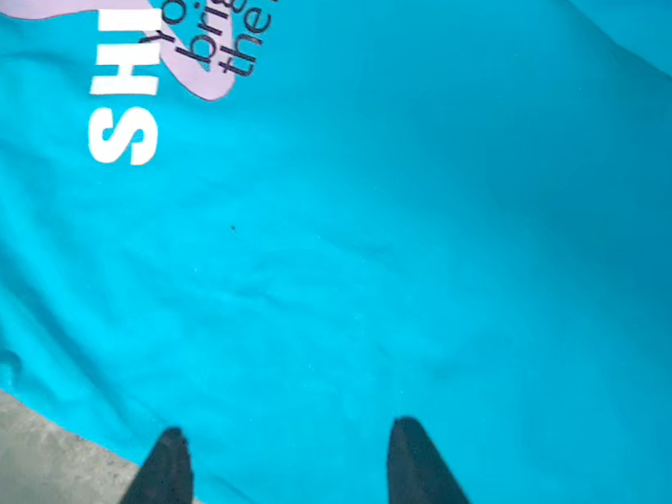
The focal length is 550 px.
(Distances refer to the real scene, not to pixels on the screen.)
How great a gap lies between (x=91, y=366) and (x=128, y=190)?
0.08 metres

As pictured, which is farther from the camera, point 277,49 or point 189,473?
point 277,49

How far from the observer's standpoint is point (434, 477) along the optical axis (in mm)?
87

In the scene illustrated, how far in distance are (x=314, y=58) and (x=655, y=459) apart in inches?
8.91

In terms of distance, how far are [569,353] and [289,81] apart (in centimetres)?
17.3

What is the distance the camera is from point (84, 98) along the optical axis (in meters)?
0.26

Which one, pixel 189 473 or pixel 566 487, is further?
pixel 566 487

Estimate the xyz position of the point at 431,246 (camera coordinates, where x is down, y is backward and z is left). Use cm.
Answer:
(-0.5, -26.8, -4.3)

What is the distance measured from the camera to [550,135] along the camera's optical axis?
0.27 meters

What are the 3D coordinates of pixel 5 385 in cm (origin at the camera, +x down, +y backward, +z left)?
(5.6, -25.6, 15.5)

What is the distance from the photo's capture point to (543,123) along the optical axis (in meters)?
0.27

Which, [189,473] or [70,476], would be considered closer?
[189,473]

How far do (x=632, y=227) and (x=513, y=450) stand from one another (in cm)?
10.9

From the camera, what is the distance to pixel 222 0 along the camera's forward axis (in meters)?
0.26

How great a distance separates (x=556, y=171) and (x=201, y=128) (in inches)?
6.69

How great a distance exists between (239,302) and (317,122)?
8.8 centimetres

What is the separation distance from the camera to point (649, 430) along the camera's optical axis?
0.28 meters

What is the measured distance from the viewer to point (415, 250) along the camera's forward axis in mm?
267

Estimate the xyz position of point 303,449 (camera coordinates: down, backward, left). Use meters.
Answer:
(0.080, -0.267, 0.017)

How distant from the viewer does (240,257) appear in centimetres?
26.3

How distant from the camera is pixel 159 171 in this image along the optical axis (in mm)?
259
